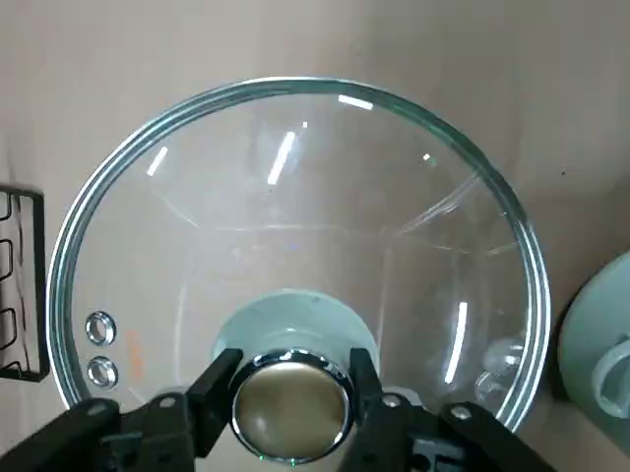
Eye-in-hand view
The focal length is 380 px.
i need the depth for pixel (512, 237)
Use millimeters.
175 millimeters

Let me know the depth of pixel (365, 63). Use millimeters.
362 millimeters

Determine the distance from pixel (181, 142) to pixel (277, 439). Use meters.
0.146 meters

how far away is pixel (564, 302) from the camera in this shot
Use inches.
16.8 inches

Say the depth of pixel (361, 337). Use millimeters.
155 millimeters

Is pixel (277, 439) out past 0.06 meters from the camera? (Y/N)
Y

